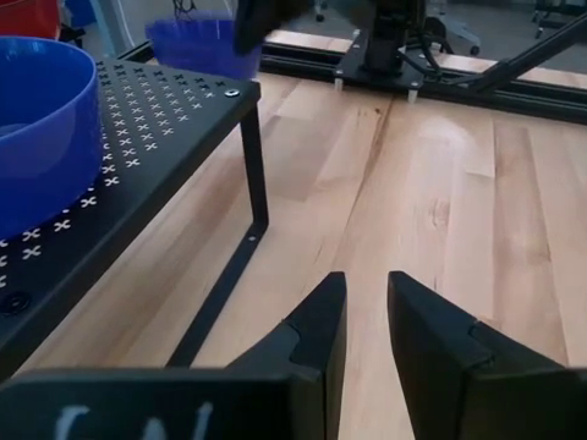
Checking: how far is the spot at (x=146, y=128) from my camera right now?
0.236 metres from the camera.

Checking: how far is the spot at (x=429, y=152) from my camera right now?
0.461 metres from the camera.

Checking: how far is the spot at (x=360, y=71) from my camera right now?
0.571 metres from the camera.

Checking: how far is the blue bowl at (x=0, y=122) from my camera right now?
0.228 metres from the camera.

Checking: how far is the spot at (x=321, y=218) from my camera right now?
0.381 metres from the camera.

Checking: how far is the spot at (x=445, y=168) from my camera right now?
0.438 metres from the camera.

